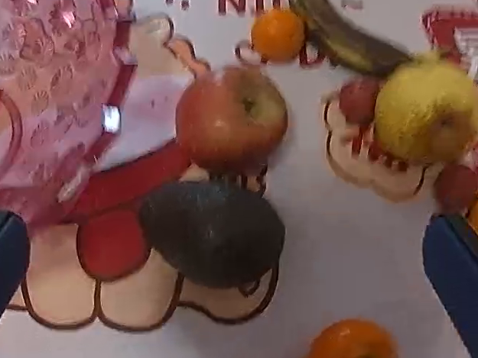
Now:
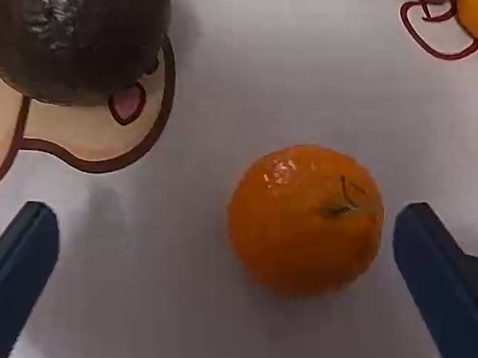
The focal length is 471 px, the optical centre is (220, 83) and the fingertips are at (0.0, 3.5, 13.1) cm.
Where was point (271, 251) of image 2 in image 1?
out of view
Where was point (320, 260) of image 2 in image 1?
out of view
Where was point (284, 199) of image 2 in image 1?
[341, 350]
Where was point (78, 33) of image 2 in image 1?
[228, 253]
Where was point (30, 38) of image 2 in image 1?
[202, 256]
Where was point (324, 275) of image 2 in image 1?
out of view
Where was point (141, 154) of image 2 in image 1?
[256, 315]
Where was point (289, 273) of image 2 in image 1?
out of view
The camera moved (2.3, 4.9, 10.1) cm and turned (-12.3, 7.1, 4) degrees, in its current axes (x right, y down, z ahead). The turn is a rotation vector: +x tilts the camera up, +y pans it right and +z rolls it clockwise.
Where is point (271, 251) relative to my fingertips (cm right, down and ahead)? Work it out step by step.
Match in image 1: out of view, so can't triangulate
Depth: about 11.8 cm
Right of the camera: about 1.3 cm
Down from the camera: about 4.4 cm
Offset = (right, down, depth) - fingertips = (1.3, 4.4, 11.8) - (0.0, 3.5, 13.1) = (1.3, 0.9, -1.3) cm
Would closing now pinch that exact spot? yes
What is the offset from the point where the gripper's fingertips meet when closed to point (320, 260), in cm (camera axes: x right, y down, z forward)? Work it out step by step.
Match in image 1: out of view, so can't triangulate
Depth: about 11.6 cm
Right of the camera: about 2.6 cm
Down from the camera: about 4.7 cm
Offset = (right, down, depth) - fingertips = (2.6, 4.7, 11.6) - (0.0, 3.5, 13.1) = (2.6, 1.2, -1.5) cm
Would closing now pinch that exact spot? maybe
